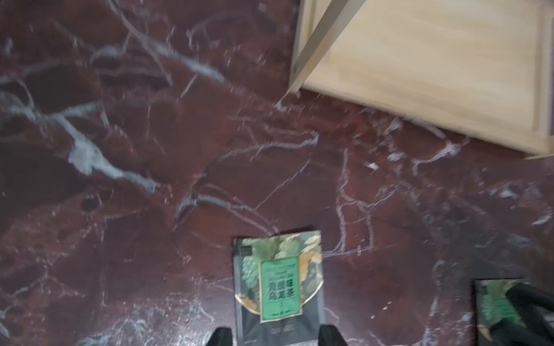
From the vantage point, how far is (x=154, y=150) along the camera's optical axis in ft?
0.70

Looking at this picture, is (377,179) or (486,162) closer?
(377,179)

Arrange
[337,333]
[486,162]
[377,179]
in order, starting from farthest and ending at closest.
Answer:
[486,162] > [377,179] > [337,333]

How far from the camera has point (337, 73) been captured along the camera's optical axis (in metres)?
0.24

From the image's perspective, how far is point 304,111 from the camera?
0.25 meters

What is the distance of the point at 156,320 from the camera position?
19.8cm

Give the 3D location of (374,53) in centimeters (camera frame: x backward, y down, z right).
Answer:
(-25.3, -10.4, 9.2)

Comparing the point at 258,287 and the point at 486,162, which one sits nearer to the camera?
the point at 258,287

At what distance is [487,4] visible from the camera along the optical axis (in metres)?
0.30

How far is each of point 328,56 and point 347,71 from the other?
21 millimetres

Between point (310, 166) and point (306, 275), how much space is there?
9.3 cm

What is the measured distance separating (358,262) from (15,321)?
273 millimetres

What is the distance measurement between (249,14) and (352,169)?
16.6cm

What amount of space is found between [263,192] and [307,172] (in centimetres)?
4.6

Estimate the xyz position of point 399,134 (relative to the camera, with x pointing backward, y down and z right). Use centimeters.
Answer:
(-27.6, -3.7, 12.8)

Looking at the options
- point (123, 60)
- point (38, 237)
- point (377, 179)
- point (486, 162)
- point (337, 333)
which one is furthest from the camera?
point (486, 162)

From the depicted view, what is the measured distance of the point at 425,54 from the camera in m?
0.27

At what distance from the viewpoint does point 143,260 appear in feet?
0.66

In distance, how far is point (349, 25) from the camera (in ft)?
0.82

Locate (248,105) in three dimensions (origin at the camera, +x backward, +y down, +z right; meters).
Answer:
(-0.238, -0.056, -0.025)

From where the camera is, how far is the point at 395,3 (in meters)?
0.27

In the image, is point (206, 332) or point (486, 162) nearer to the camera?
point (206, 332)

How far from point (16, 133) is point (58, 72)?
52 mm
